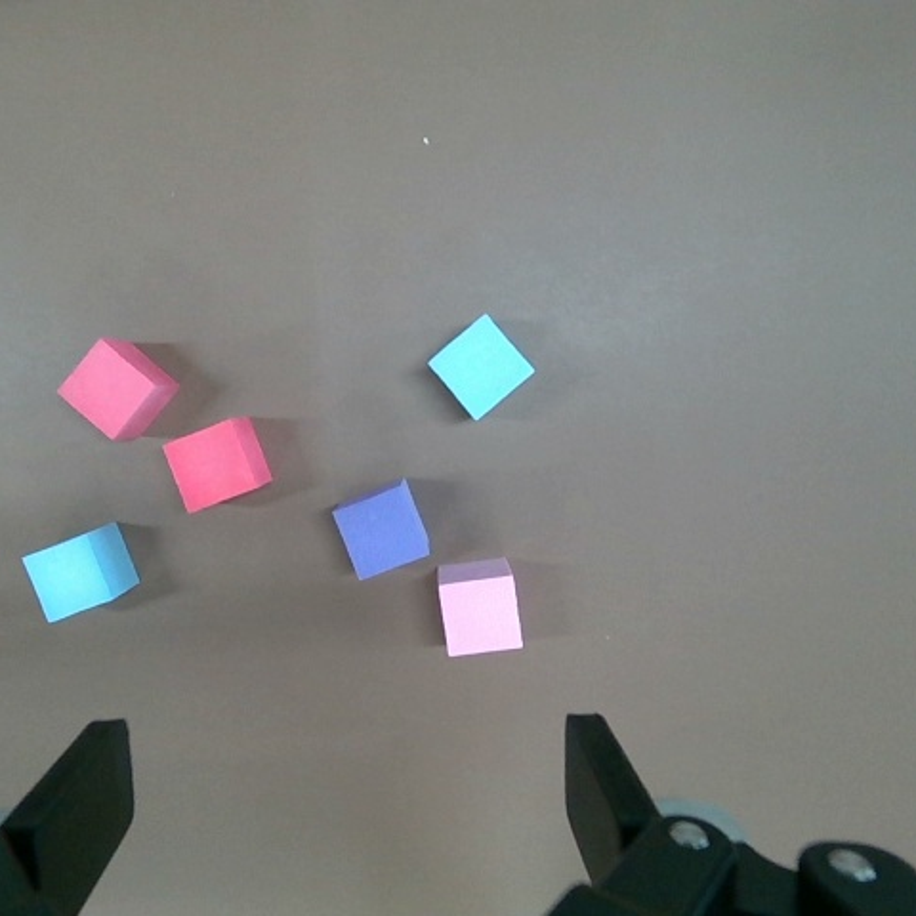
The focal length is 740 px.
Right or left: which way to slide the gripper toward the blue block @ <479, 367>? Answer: The blue block @ <479, 367>? right.
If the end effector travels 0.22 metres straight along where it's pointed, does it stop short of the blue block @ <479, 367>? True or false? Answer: true
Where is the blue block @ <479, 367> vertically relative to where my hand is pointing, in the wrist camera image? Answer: 0.084 metres up relative to the gripper axis.
